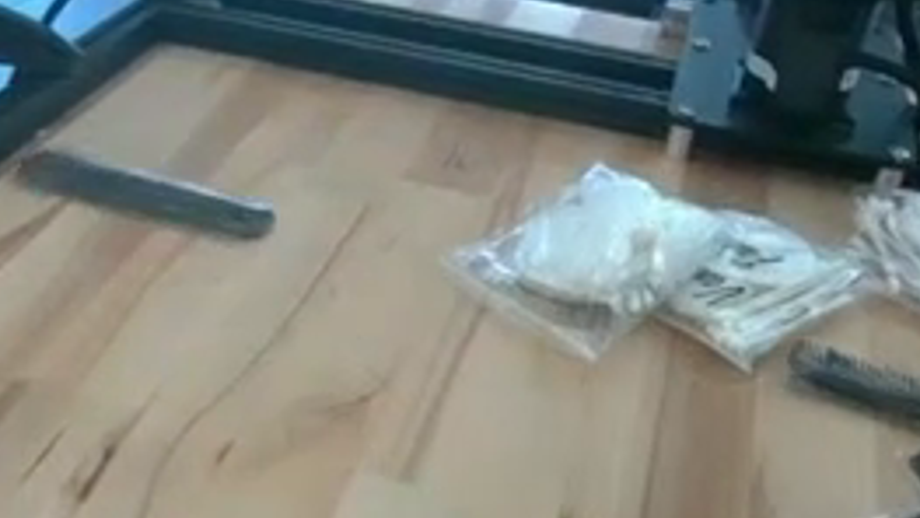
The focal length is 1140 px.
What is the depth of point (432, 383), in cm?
43.5
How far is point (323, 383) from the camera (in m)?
0.431
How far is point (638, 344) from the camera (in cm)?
46.3
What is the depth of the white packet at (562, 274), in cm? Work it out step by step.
Physical size ≈ 8.1 cm
Edge pixels: (509, 316), (660, 197)
Size in pixels = √((660 - 509)² + (316 - 197)²) = 192 px
Depth = focal length · physical size / size in pixels = 1140 · 8.1 / 192 = 48.1 cm
